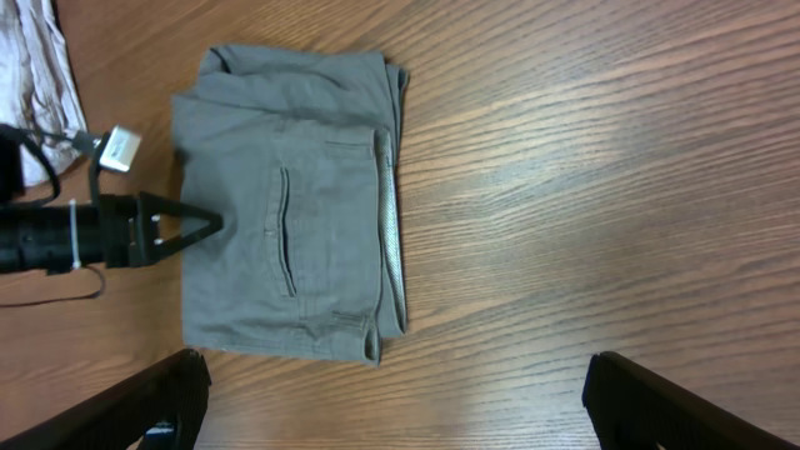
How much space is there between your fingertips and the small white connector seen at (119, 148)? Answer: roughly 386 millimetres
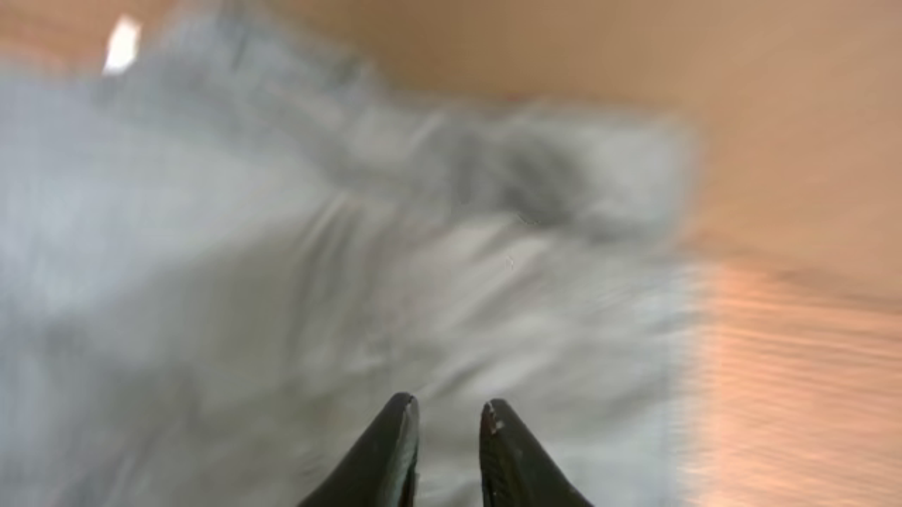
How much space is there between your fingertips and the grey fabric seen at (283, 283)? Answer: roughly 156 millimetres
